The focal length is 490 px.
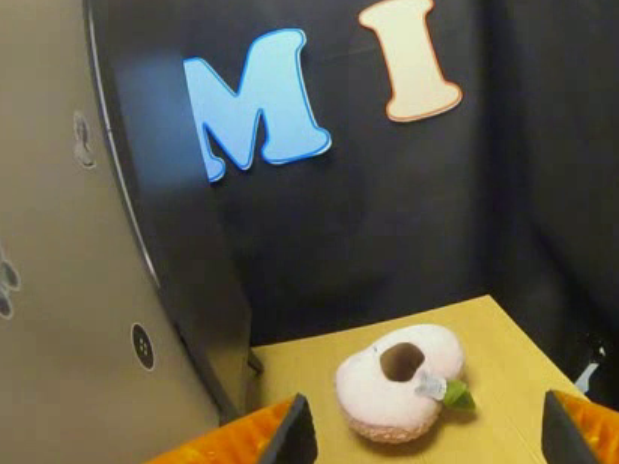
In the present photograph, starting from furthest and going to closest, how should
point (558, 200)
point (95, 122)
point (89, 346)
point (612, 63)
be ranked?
point (558, 200)
point (612, 63)
point (95, 122)
point (89, 346)

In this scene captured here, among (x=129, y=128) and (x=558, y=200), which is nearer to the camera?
(x=129, y=128)

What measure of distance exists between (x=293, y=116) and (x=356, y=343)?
0.50 metres

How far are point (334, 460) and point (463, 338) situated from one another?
31.9 cm

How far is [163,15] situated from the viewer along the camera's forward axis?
22.02 inches

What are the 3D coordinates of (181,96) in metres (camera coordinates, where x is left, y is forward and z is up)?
(0.183, 0.623, 0.202)

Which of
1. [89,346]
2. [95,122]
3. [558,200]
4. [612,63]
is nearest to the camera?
[89,346]

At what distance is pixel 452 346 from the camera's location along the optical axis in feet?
1.90

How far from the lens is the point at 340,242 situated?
94.1 cm

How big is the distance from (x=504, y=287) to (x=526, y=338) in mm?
329

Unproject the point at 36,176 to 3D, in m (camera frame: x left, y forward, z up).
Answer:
(0.178, 0.272, 0.034)

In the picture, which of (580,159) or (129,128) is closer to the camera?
(129,128)

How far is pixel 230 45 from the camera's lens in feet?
3.03

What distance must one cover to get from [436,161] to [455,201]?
10.2 cm

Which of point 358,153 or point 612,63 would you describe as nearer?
point 612,63

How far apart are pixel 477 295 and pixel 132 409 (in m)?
0.81

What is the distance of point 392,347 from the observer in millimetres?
565

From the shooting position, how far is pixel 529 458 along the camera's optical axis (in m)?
0.45

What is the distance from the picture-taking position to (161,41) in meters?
0.55

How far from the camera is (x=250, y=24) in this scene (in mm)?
920

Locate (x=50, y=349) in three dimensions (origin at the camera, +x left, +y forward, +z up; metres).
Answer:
(0.153, 0.242, -0.078)

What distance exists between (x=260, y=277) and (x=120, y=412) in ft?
2.14

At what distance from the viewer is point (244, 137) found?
92.5cm
